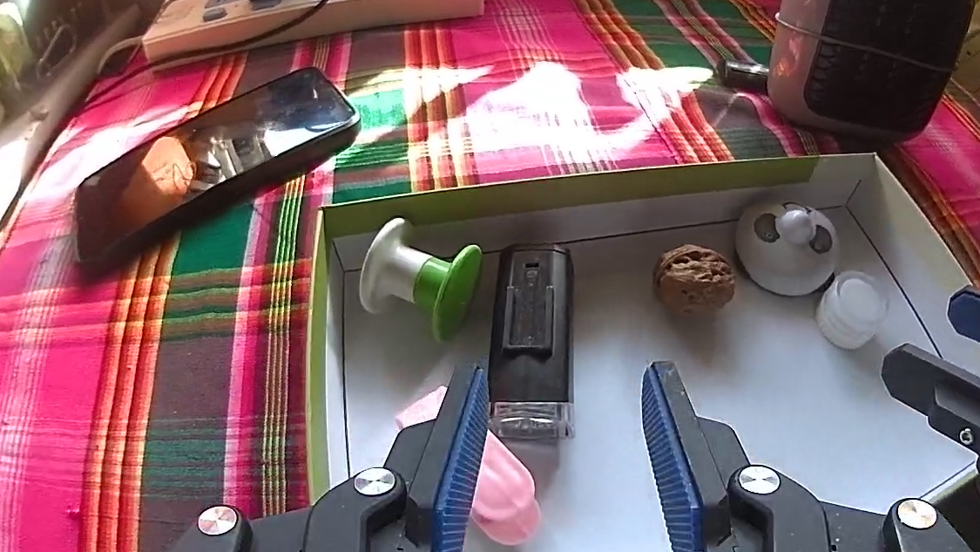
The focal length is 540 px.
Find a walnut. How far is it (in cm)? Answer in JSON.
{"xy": [694, 279], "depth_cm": 17.6}
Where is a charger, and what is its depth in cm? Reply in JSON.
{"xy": [320, 7], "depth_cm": 30.1}
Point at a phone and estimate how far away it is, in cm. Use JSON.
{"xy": [215, 155], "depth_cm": 21.8}
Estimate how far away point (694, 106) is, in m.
0.288
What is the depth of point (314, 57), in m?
0.300
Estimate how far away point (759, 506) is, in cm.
7.1
